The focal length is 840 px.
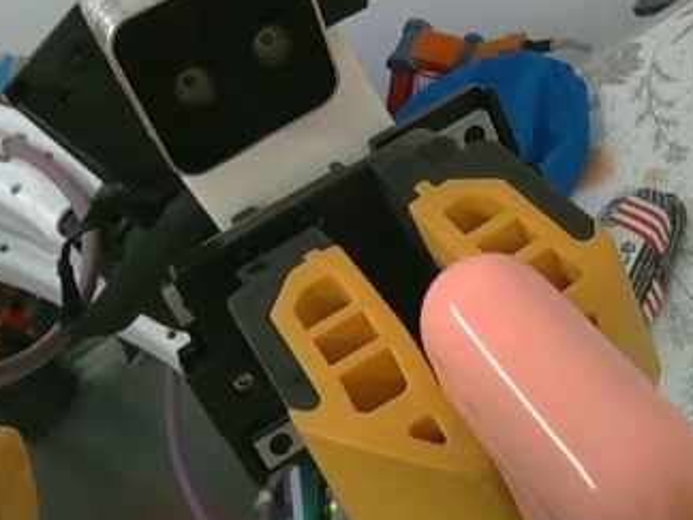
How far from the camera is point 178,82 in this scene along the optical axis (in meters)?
0.166

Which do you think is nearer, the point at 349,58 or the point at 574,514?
the point at 574,514

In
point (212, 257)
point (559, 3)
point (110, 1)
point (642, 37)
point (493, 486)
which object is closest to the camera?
point (493, 486)

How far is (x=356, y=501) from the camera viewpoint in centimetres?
15.5

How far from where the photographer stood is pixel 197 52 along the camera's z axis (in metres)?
0.164

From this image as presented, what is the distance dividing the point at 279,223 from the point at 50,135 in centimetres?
10.0

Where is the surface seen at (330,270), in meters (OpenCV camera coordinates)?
(-0.003, 0.002, 0.172)

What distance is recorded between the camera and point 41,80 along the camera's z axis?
0.246 m

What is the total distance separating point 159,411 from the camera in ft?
2.496

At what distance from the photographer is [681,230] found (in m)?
0.526

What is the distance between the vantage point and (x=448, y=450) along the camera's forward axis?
138 millimetres

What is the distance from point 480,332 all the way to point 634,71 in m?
0.579

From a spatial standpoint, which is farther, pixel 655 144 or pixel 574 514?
pixel 655 144

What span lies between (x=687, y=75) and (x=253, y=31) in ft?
1.729

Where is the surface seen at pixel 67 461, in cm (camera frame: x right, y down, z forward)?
(-25.7, 18.2, 80.5)

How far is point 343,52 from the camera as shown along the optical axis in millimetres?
192

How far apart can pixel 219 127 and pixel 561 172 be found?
46.5 cm

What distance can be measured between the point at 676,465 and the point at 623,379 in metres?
0.015

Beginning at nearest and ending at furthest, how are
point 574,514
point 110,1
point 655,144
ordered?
point 574,514
point 110,1
point 655,144

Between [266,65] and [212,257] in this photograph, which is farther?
[212,257]

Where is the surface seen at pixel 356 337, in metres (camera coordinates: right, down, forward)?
(0.002, 0.014, 0.164)

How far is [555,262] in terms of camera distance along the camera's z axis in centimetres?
16.1

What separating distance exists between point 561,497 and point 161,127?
105 mm
